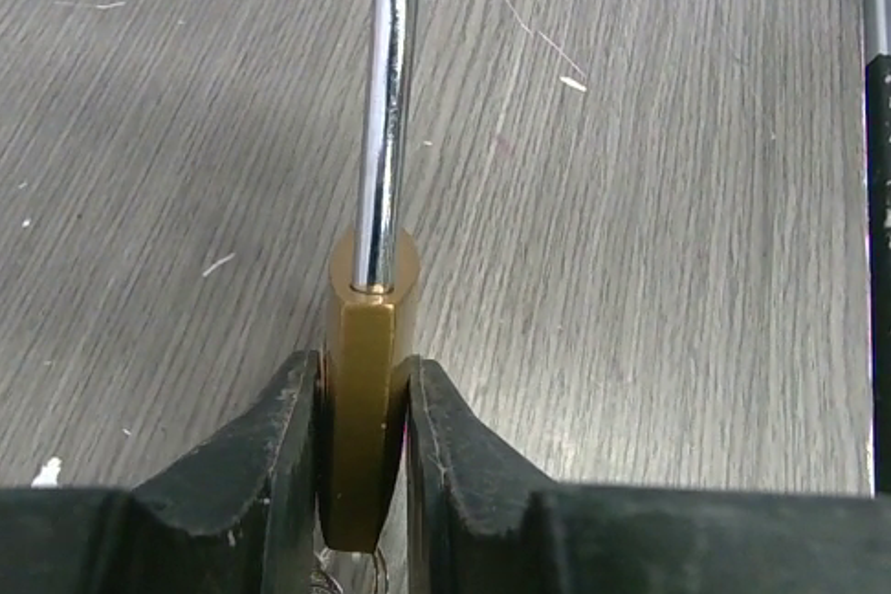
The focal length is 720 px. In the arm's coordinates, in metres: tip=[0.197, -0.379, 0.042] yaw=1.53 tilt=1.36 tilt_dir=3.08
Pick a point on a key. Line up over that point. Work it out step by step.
Key: at (363, 442)
Where the gripper would land: (356, 371)
Offset right in the picture: about 0.000 m
Offset up in the picture: about -0.023 m
Picture right, in the arm's axes = (cos(yaw), sin(yaw)) = (cos(1.53), sin(1.53)) = (0.041, 0.999)
Picture up, in the arm's axes = (-sin(yaw), cos(yaw)) = (-0.999, 0.041)
Move = offset right * picture right + offset up * picture up = 0.000 * (0.041, 0.999) + (-0.023) * (-0.999, 0.041) = (0.023, -0.001) m
Target = tip + move = (0.197, -0.379) + (0.023, -0.001) = (0.220, -0.380) m
Distance to move = sqrt(0.023^2 + (-0.001)^2) = 0.023 m
Lined up before moving (within 0.02 m)? 0.023 >= 0.02, so no
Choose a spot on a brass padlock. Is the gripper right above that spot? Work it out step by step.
Brass padlock: at (367, 378)
Where the gripper would land: (356, 371)
Offset right in the picture: about 0.000 m
Offset up in the picture: about -0.015 m
Picture right, in the arm's axes = (cos(yaw), sin(yaw)) = (cos(1.53), sin(1.53)) = (0.041, 0.999)
Picture up, in the arm's axes = (-sin(yaw), cos(yaw)) = (-0.999, 0.041)
Move = offset right * picture right + offset up * picture up = 0.000 * (0.041, 0.999) + (-0.015) * (-0.999, 0.041) = (0.015, -0.001) m
Target = tip + move = (0.197, -0.379) + (0.015, -0.001) = (0.212, -0.380) m
Distance to move = sqrt(0.015^2 + (-0.001)^2) = 0.015 m
Lined up (within 0.02 m)? 0.015 < 0.02, so yes
